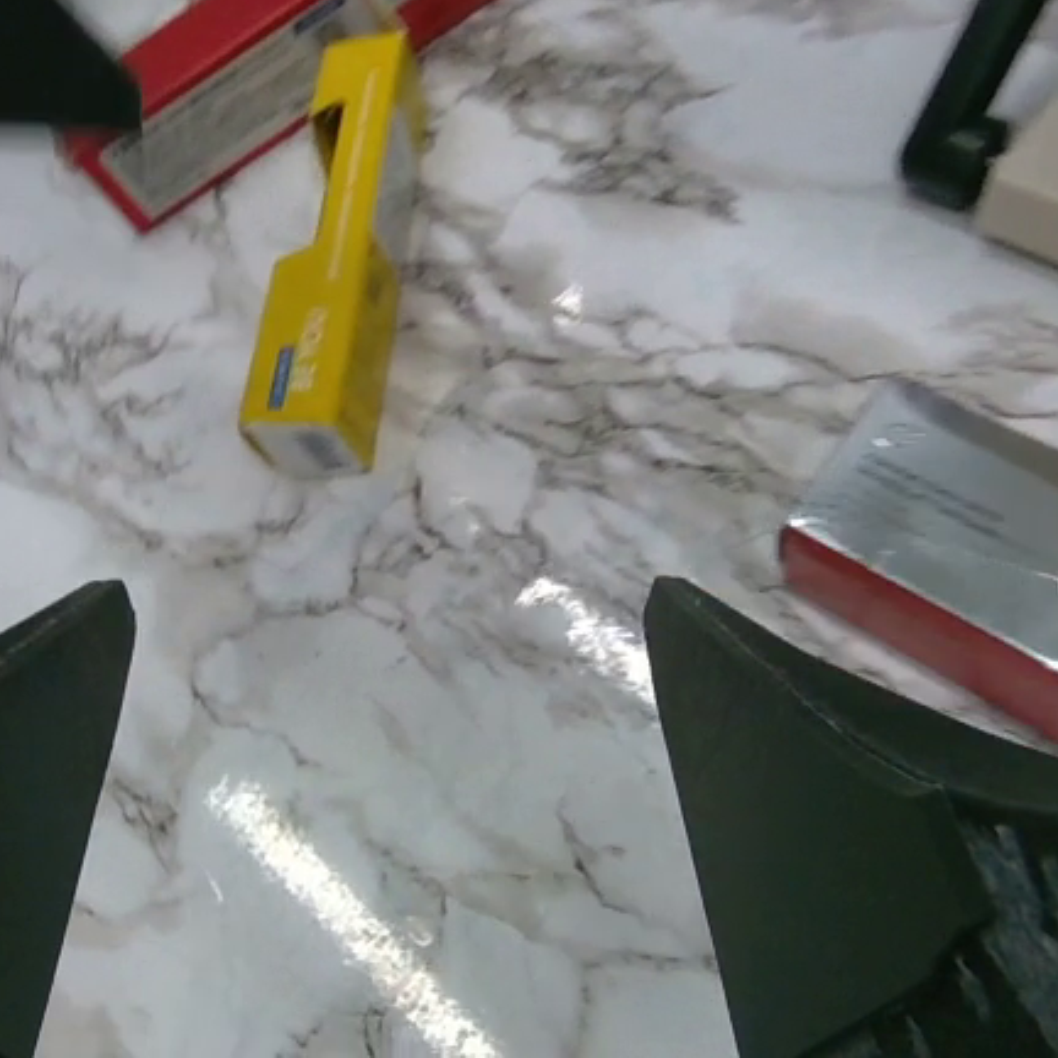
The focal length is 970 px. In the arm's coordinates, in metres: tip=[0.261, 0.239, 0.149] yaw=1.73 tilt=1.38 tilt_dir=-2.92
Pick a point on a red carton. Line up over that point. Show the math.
Red carton: pixel (228, 72)
Spot straight below the gripper: (561, 768)
Error right in the image ≈ -0.097 m
Error up in the image ≈ 0.258 m
Image right, in the arm's axes = (cos(yaw), sin(yaw)) = (cos(1.73), sin(1.73)) = (-0.159, 0.987)
Image up, in the arm's axes = (-sin(yaw), cos(yaw)) = (-0.987, -0.159)
Move = error right * image right + error up * image up = -0.097 * (-0.159, 0.987) + 0.258 * (-0.987, -0.159) = (-0.239, -0.137) m
New position = tip + move = (0.261, 0.239) + (-0.239, -0.137) = (0.022, 0.102) m
Length of the move = sqrt((-0.239)^2 + (-0.137)^2) = 0.275 m
Lined up to begin with (within 0.02 m)? 0.275 >= 0.02, so no
